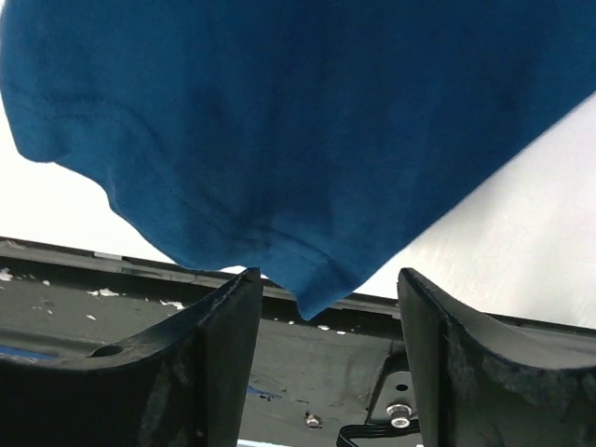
1. Which one is closer to the lens, the dark metal rail @ (45, 289) or pixel (480, 335), in this image?
Pixel (480, 335)
